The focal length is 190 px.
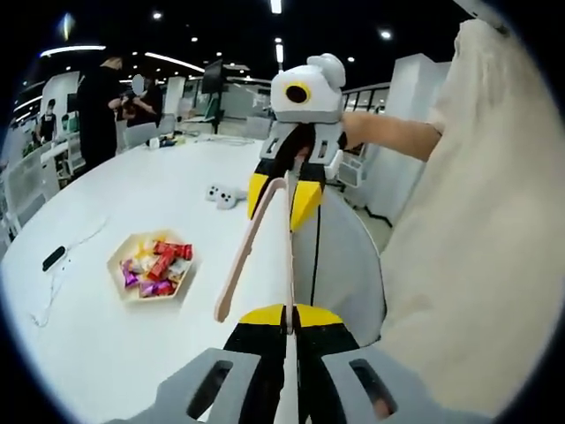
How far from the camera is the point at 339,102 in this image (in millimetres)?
171

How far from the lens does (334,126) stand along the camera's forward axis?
0.188 meters

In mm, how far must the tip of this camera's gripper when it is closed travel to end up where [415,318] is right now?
166

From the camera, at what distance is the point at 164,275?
305 mm

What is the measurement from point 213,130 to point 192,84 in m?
4.478

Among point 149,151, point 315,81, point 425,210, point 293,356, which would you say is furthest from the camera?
point 149,151

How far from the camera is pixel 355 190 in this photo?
251.2 cm

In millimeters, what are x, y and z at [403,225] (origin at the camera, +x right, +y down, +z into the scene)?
(200, 15, 277)

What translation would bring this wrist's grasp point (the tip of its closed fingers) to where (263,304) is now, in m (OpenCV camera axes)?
(-0.042, 0.120, 0.212)

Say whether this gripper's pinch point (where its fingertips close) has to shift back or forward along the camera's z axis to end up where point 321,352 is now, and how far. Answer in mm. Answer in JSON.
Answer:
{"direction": "back", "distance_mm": 68}

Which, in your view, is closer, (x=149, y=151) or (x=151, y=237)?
(x=151, y=237)

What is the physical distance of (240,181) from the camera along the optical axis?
78.3cm

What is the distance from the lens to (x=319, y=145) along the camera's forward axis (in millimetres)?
185

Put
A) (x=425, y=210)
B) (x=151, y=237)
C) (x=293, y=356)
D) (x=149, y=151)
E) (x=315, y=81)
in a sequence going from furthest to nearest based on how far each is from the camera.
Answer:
1. (x=149, y=151)
2. (x=151, y=237)
3. (x=293, y=356)
4. (x=425, y=210)
5. (x=315, y=81)

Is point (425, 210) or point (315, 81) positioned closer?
point (315, 81)

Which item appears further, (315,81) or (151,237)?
(151,237)

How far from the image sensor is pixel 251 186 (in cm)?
18.6

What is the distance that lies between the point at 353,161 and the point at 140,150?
2.417 meters

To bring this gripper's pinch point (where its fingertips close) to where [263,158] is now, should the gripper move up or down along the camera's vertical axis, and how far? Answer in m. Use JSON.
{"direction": "up", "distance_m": 0.114}

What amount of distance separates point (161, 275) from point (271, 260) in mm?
259

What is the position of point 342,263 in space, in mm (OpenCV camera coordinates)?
(121, 101, 381)

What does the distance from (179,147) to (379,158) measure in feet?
7.420

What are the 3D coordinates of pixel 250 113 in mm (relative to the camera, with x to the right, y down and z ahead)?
(-1058, -3011, 4809)

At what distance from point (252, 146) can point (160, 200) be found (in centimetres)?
100.7

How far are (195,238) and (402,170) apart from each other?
2.043 m

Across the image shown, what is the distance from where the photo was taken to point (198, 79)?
4.162 meters

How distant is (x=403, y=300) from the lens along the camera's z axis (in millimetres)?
191
